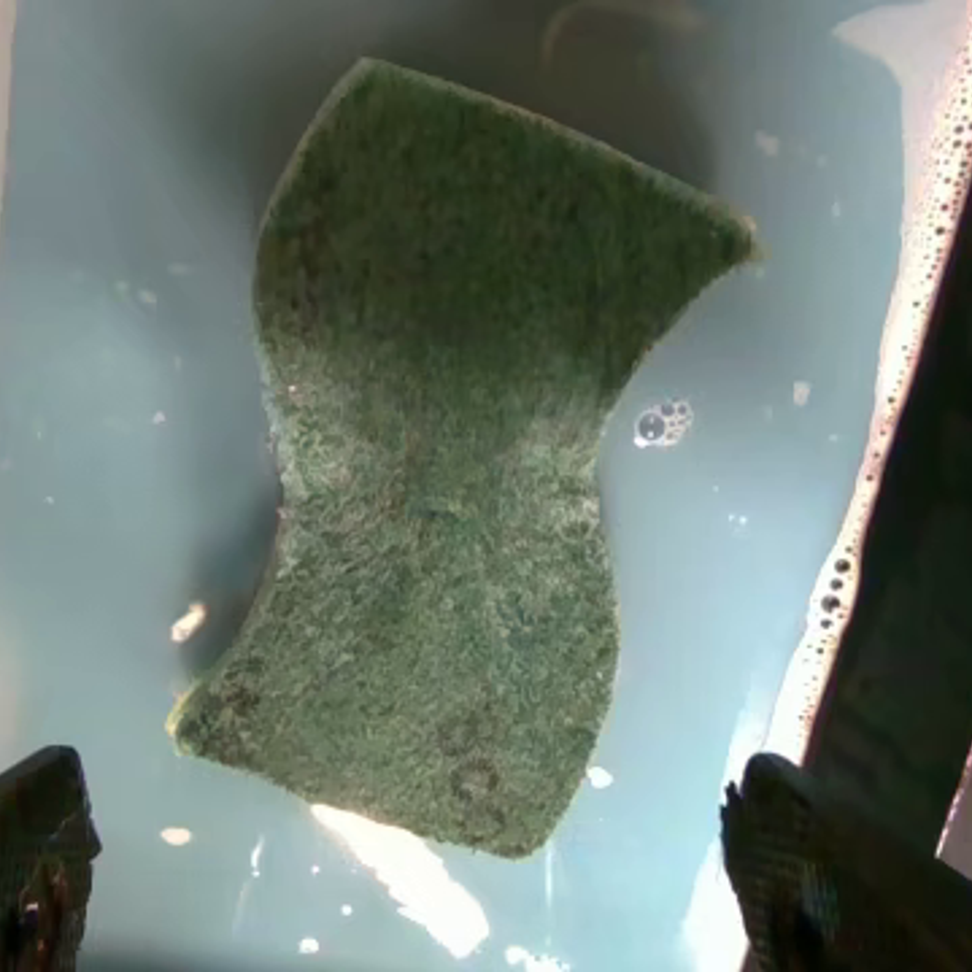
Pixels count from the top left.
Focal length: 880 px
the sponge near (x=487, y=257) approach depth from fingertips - 5.8 cm
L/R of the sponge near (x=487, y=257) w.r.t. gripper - right
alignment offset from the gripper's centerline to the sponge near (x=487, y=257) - right 1.2 cm, then up 4.6 cm
